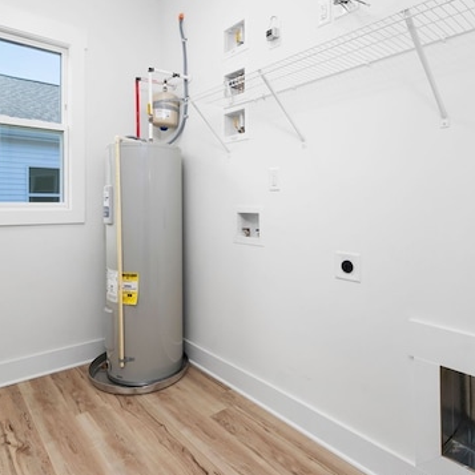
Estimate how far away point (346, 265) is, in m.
1.509
